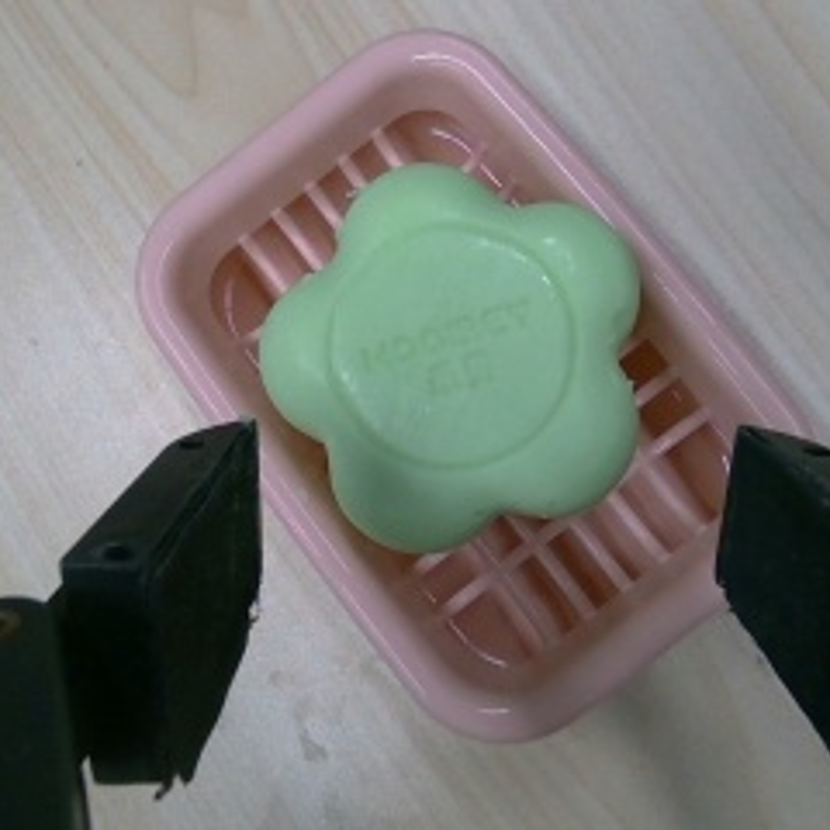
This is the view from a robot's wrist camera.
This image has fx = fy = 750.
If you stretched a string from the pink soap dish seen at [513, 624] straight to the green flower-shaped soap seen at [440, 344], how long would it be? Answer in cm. They're about 6.2 cm apart.
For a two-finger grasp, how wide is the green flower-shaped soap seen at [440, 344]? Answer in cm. Close to 5.8 cm.
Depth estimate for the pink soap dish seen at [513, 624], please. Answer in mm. It's roughly 148 mm from the lens.
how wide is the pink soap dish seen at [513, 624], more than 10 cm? no
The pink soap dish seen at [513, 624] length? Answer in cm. 12.0 cm or so.
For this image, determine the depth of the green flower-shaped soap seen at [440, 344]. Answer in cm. It's 11.8 cm away.
